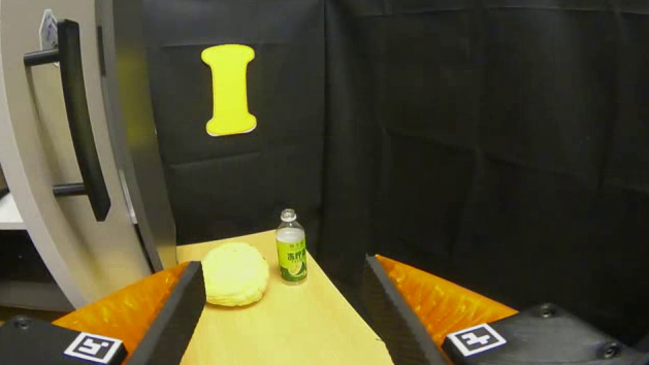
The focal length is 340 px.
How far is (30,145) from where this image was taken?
135 mm

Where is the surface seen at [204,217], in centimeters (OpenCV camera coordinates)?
(-40.4, 14.7, 108.2)

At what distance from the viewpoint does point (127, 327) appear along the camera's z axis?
0.285 feet

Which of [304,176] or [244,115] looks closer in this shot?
[244,115]

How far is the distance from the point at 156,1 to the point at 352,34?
24.91 inches

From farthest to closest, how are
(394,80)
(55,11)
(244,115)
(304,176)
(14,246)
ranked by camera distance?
(304,176), (244,115), (394,80), (14,246), (55,11)

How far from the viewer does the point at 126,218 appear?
37.5 centimetres

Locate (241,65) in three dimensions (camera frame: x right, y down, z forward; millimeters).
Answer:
(-256, -413, 947)

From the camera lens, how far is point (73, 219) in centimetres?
19.5

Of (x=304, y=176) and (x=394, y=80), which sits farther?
(x=304, y=176)

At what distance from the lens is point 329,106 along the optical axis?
1134 millimetres

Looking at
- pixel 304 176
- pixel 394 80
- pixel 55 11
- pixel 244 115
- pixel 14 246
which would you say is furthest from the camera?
pixel 304 176

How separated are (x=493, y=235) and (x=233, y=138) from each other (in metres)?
0.834

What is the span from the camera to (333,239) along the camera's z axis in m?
1.318

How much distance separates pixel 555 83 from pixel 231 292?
0.824 m

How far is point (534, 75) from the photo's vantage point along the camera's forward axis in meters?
0.547

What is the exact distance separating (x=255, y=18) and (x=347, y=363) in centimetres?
108.9

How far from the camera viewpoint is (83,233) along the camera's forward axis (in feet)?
0.685

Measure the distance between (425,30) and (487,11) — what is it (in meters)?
0.192

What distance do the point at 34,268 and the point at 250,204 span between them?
77.0 cm

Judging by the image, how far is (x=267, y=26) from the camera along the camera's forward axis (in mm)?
937

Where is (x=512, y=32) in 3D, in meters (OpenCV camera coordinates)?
(0.415, -0.326, 0.548)
